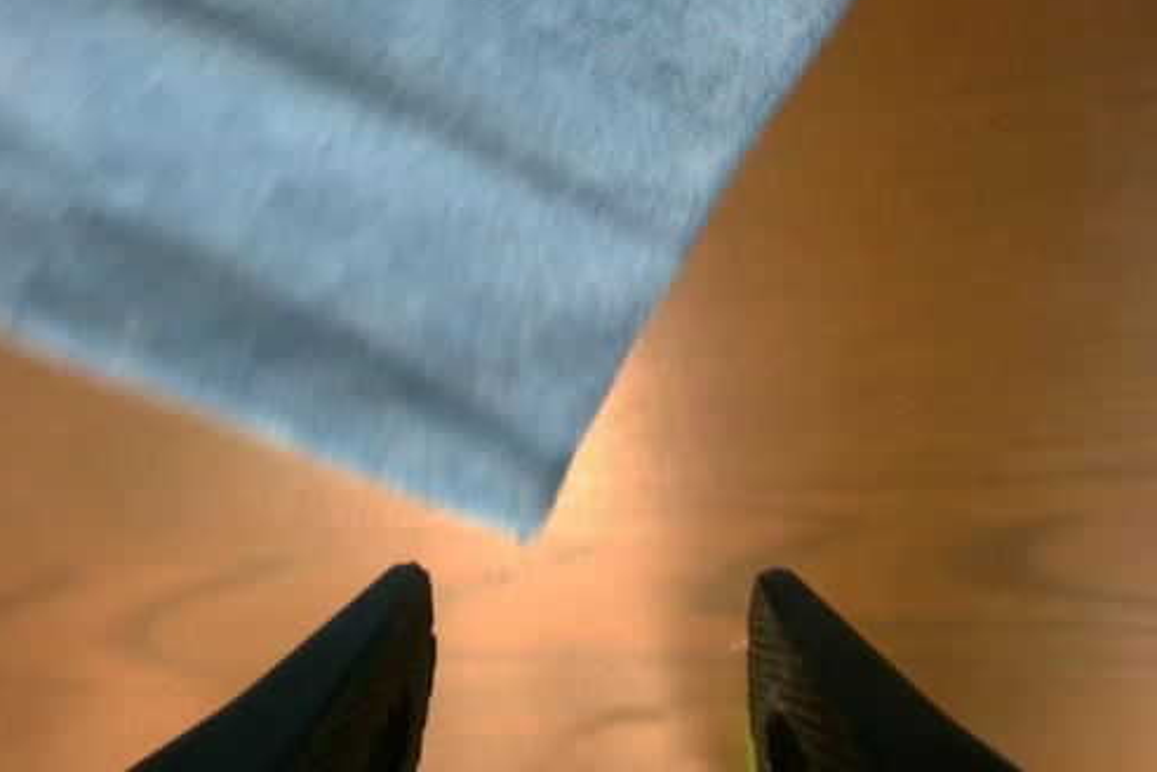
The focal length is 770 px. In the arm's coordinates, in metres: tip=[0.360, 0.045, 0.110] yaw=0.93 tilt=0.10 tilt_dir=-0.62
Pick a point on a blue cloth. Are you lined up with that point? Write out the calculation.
Blue cloth: at (304, 163)
Going straight down, the gripper lands at: (590, 241)
Offset right in the image ~ -0.073 m
Offset up in the image ~ 0.021 m
Image right, in the arm's axes = (cos(yaw), sin(yaw)) = (cos(0.93), sin(0.93)) = (0.598, 0.802)
Image up, in the arm's axes = (-sin(yaw), cos(yaw)) = (-0.802, 0.598)
Move = offset right * image right + offset up * image up = -0.073 * (0.598, 0.802) + 0.021 * (-0.802, 0.598) = (-0.060, -0.046) m
New position = tip + move = (0.360, 0.045) + (-0.060, -0.046) = (0.300, -0.001) m
Length of the move = sqrt((-0.060)**2 + (-0.046)**2) = 0.076 m
Lined up (within 0.02 m)? 0.076 >= 0.02, so no
